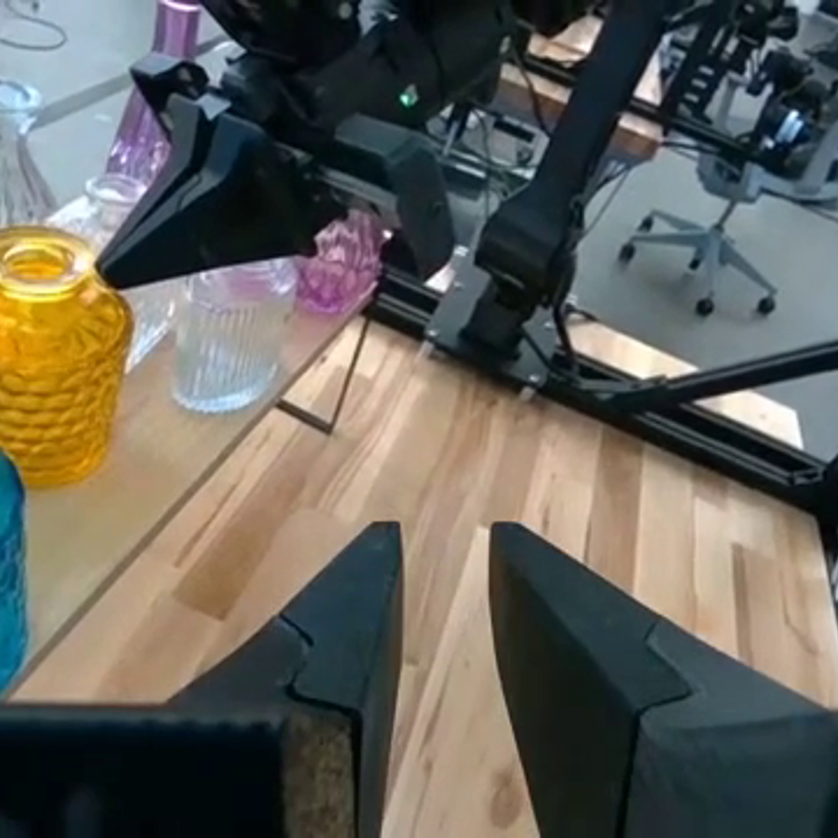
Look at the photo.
Q: Suppose a sheet of paper hides the photo's left half. Would most of the yellow vase seen at x=38, y=322 be hidden?
[A] no
[B] yes
A: [B] yes
Q: Towing the yellow vase seen at x=38, y=322 and the ribbed pink vase seen at x=140, y=143 away from the lens together, is the ribbed pink vase seen at x=140, y=143 the trailing one?
[A] no
[B] yes
A: [A] no
Q: In image coordinates where y increases downward, which object has the smaller y value: the ribbed pink vase seen at x=140, y=143 or the yellow vase seen at x=38, y=322?
[A] the ribbed pink vase
[B] the yellow vase
A: [A] the ribbed pink vase
Q: If only the left half of the picture were kept, would the yellow vase seen at x=38, y=322 be cropped out?
[A] yes
[B] no
A: [B] no
